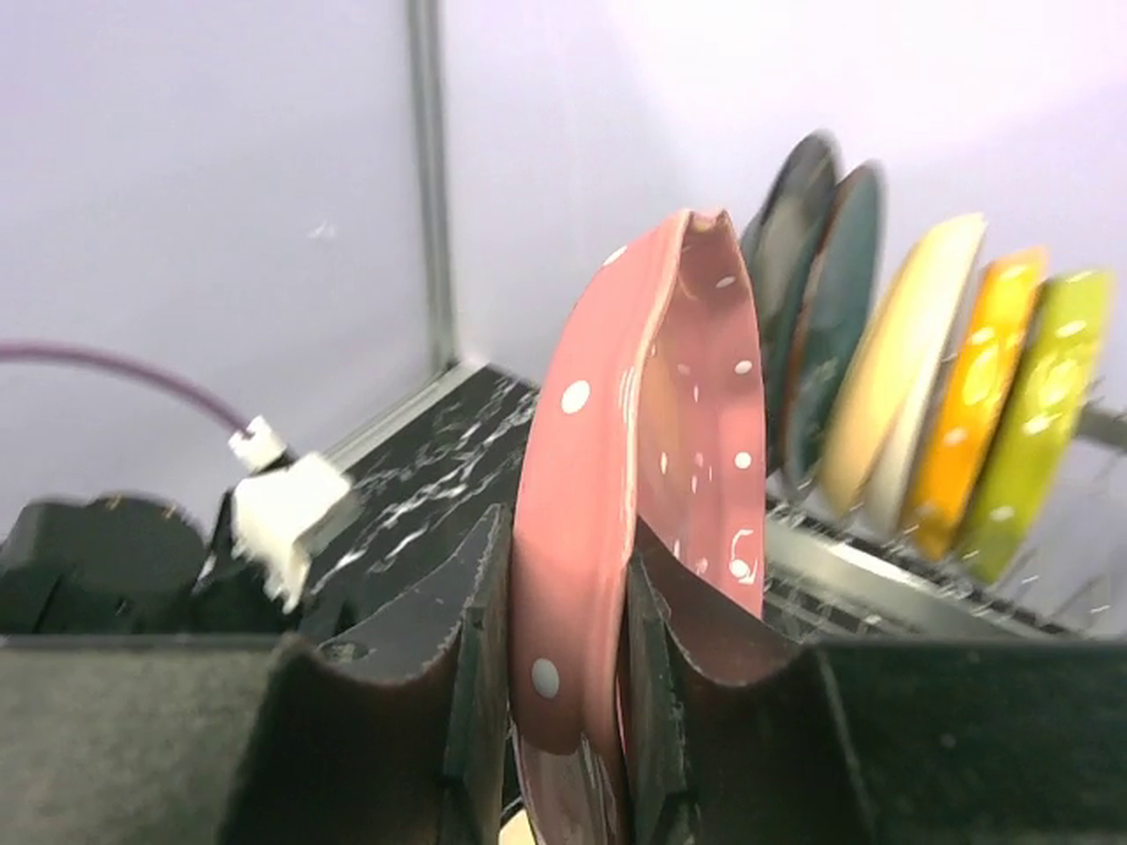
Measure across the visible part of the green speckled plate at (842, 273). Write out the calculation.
Actual size ≈ 19.2 cm
Edge pixels: (787, 488), (872, 163)
Apparent size = √((872 − 787)² + (488 − 163)²) = 336 px
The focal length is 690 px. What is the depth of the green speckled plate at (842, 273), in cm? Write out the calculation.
Depth = focal length × actual size ÷ apparent size = 690 × 19.2 ÷ 336 = 39.4 cm
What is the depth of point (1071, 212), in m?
0.579
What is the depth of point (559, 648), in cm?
11.0
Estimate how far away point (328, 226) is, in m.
0.825
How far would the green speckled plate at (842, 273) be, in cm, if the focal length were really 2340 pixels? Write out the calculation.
Depth = focal length × actual size ÷ apparent size = 2340 × 19.2 ÷ 336 = 133.7 cm
